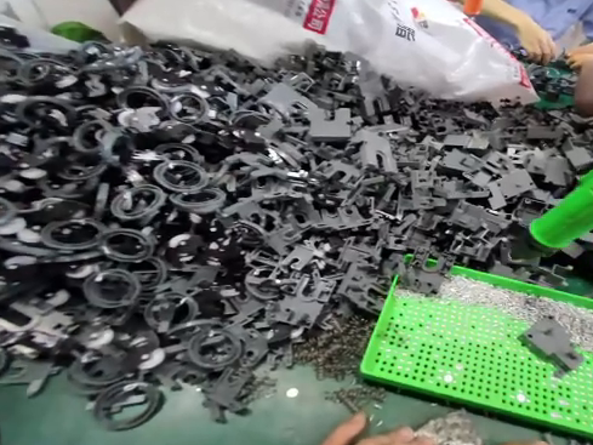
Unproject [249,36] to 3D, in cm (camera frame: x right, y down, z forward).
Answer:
(-6.0, -32.3, 50.5)

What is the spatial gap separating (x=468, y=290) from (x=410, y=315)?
0.069m

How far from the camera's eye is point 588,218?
0.660ft

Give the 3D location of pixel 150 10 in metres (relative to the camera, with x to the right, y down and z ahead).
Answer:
(-0.174, -0.347, 0.502)

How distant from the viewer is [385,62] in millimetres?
516

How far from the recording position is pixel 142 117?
358 millimetres

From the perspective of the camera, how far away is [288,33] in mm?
503

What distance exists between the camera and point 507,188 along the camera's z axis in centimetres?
36.9

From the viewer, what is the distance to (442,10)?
2.140 ft

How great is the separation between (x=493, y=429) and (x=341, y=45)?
586mm

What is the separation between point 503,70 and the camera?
56.4 cm

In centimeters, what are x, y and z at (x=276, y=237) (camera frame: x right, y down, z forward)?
(-1.4, 1.7, 36.6)

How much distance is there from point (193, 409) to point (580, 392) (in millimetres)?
320

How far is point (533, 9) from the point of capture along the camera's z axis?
870mm

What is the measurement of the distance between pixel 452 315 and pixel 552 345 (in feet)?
0.310

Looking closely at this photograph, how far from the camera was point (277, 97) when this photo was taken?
43.9 cm
